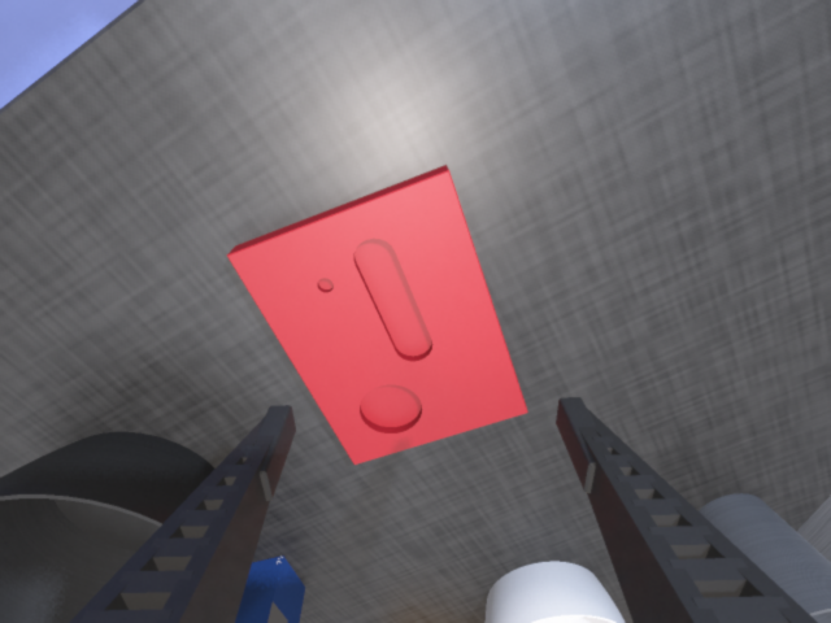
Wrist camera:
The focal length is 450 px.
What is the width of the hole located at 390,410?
Around 3.3 cm.
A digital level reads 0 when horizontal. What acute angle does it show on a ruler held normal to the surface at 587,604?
Around 6 degrees.
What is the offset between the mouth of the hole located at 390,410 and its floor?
Around 0.5 cm.
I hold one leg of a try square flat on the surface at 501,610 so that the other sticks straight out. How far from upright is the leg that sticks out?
Around 80 degrees.
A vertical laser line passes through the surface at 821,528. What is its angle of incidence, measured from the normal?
Around 90 degrees.
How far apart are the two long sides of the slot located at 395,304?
Around 1.8 cm.
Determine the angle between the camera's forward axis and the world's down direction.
Around 28 degrees.
